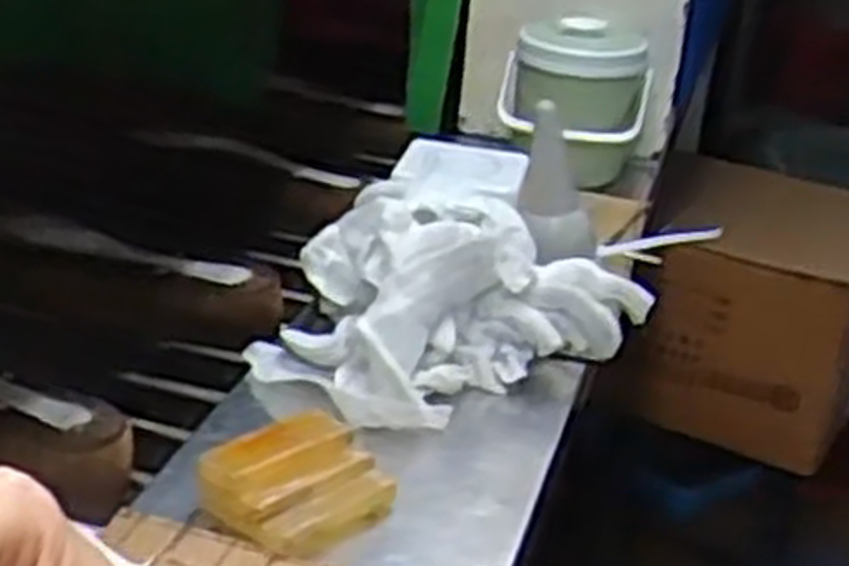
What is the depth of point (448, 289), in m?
0.872
